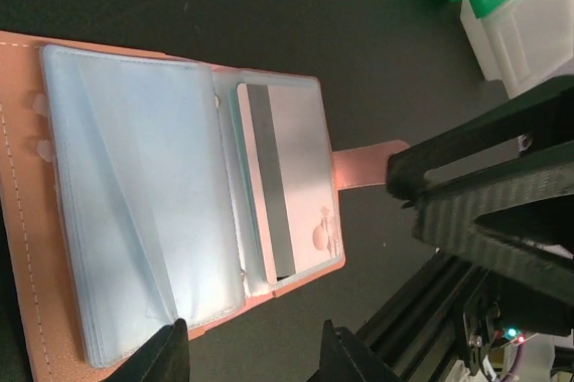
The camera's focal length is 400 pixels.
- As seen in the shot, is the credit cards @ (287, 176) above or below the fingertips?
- above
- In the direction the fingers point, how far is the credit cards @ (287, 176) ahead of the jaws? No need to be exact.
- 10 cm
